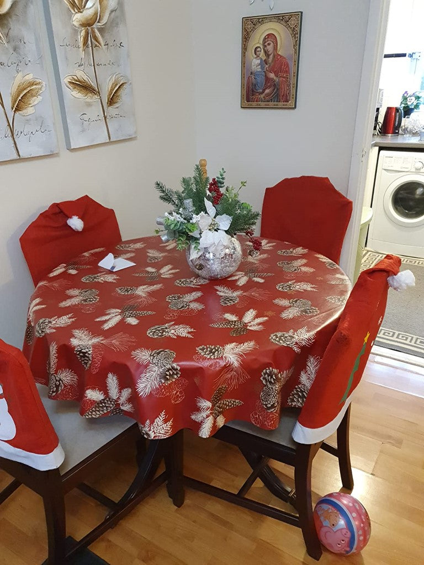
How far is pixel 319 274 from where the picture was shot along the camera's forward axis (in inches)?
64.4

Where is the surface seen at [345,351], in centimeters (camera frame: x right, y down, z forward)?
(34, 17, 108)

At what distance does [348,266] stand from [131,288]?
164 cm

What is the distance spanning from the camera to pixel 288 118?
8.41 feet

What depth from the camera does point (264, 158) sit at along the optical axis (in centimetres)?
275

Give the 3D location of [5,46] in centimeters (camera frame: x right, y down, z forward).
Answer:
(-81, -93, 169)

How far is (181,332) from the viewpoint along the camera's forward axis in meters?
1.25

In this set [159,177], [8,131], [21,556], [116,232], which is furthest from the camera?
[159,177]

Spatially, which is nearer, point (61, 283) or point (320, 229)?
point (61, 283)

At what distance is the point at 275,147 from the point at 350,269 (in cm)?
91

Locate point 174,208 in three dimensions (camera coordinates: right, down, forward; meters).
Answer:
(-0.14, -0.27, 1.56)

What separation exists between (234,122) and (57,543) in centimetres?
243

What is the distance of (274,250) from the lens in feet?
6.20

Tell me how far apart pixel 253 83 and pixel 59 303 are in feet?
6.19

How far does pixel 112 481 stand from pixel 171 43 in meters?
2.42

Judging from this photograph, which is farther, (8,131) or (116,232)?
(116,232)

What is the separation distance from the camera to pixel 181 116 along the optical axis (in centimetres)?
279

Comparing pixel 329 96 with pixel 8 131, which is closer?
pixel 8 131

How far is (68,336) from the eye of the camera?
1.24 m

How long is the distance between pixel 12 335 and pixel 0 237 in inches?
19.3

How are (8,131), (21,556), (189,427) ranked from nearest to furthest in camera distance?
(189,427), (21,556), (8,131)

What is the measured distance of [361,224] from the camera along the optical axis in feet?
9.25

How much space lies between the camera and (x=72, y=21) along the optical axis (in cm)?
192
